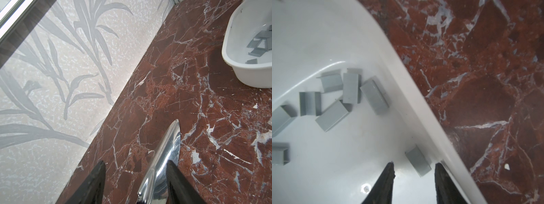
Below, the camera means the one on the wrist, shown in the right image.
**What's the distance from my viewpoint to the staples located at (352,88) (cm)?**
9.8cm

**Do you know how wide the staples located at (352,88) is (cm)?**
1.4cm

